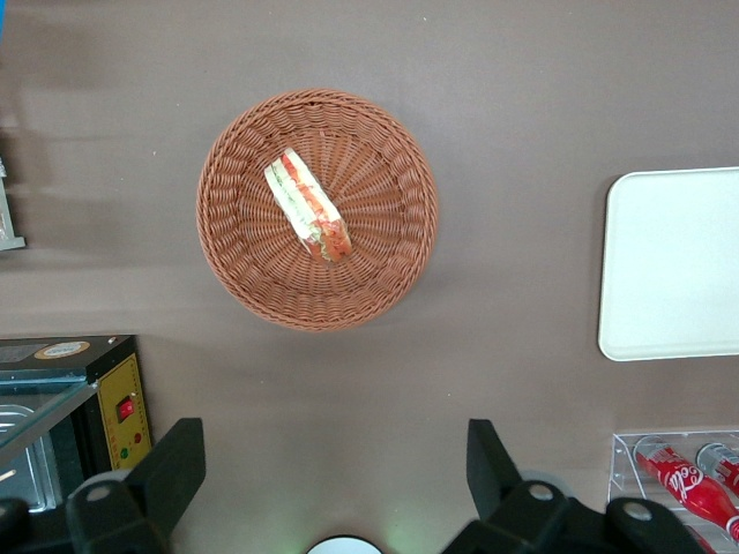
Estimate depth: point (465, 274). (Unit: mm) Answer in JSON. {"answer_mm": 618}
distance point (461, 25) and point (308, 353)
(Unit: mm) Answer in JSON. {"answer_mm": 474}
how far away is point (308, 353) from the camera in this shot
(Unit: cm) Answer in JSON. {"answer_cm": 64.0}
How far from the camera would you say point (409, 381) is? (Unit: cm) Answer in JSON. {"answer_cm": 65.1}
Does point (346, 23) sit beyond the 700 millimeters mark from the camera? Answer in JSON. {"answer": false}
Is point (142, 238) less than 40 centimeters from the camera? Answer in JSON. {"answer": false}
